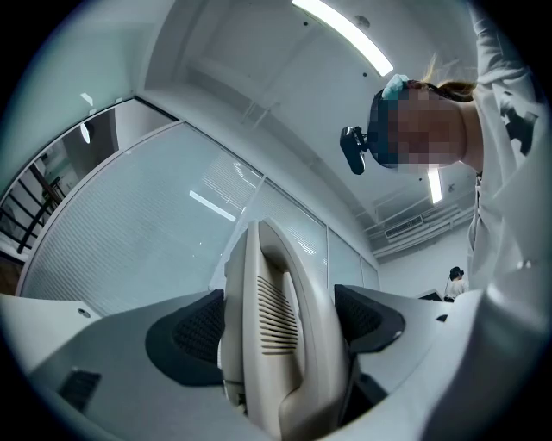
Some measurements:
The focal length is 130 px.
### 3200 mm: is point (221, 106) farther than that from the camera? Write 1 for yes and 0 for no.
0

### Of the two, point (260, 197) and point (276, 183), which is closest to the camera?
The closer one is point (260, 197).

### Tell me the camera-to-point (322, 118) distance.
Close to 1451 mm.

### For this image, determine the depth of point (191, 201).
About 747 mm from the camera.

